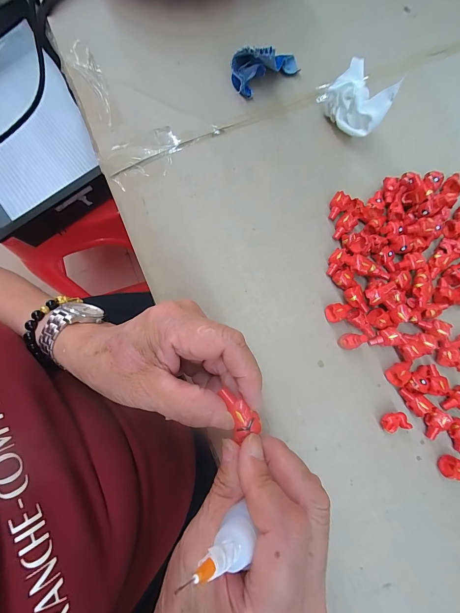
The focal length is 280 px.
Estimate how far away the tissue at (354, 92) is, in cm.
27.4
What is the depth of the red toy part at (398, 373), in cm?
24.2
